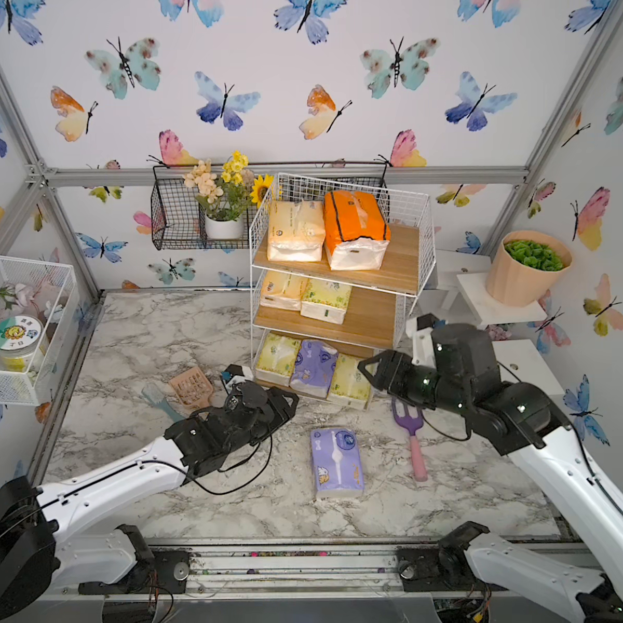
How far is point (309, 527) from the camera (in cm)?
81.0
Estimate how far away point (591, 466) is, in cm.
43.0
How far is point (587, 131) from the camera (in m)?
0.805
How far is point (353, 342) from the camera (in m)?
0.806
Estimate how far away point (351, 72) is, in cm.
80.8
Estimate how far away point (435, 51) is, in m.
0.777
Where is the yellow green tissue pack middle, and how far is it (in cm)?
(321, 300), 80.0 cm
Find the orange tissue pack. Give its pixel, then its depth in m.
(356, 233), 0.656 m
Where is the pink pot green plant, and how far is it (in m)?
(526, 267), 0.788 m
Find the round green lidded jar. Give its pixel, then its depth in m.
(14, 339), 0.658 m
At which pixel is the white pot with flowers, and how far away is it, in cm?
(229, 189), 86.7 cm
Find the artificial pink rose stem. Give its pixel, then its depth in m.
(18, 296), 0.765 m
